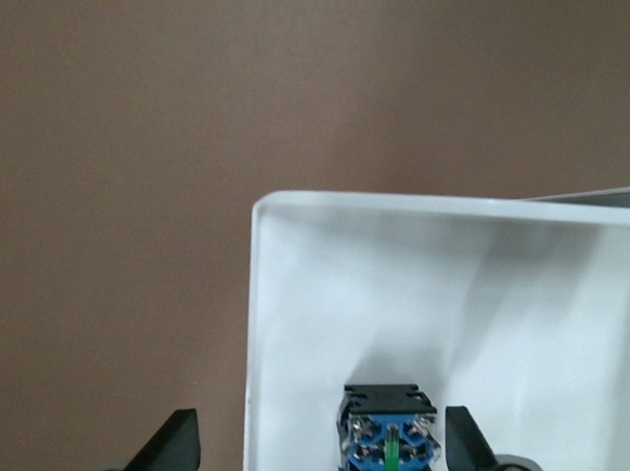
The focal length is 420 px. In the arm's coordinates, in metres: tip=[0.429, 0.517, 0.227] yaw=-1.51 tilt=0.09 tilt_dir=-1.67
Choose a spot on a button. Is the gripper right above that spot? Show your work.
Button: at (388, 460)
Going straight down, the gripper lands at: (320, 401)
Gap right in the image ≈ 0.024 m
Gap up in the image ≈ -0.012 m
Image right, in the arm's axes = (cos(yaw), sin(yaw)) = (cos(-1.51), sin(-1.51)) = (0.061, -0.998)
Image up, in the arm's axes = (-sin(yaw), cos(yaw)) = (0.998, 0.061)
Move = gap right × image right + gap up × image up = 0.024 × (0.061, -0.998) + (-0.012) × (0.998, 0.061) = (-0.011, -0.025) m
Goal = tip + move = (0.429, 0.517) + (-0.011, -0.025) = (0.418, 0.492) m
Length of the move = √((-0.011)² + (-0.025)²) = 0.027 m
Lined up (within 0.02 m)? 0.027 ≥ 0.02, so no
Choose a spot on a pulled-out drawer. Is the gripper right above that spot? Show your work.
Pulled-out drawer: at (325, 282)
Going straight down, the gripper lands at: (320, 401)
Gap right in the image ≈ 0.003 m
Gap up in the image ≈ 0.051 m
Image right, in the arm's axes = (cos(yaw), sin(yaw)) = (cos(-1.51), sin(-1.51)) = (0.061, -0.998)
Image up, in the arm's axes = (-sin(yaw), cos(yaw)) = (0.998, 0.061)
Move = gap right × image right + gap up × image up = 0.003 × (0.061, -0.998) + 0.051 × (0.998, 0.061) = (0.051, 0.000) m
Goal = tip + move = (0.429, 0.517) + (0.051, 0.000) = (0.480, 0.517) m
Length of the move = √(0.051² + 0.000²) = 0.051 m
Lined up (within 0.02 m)? 0.051 ≥ 0.02, so no
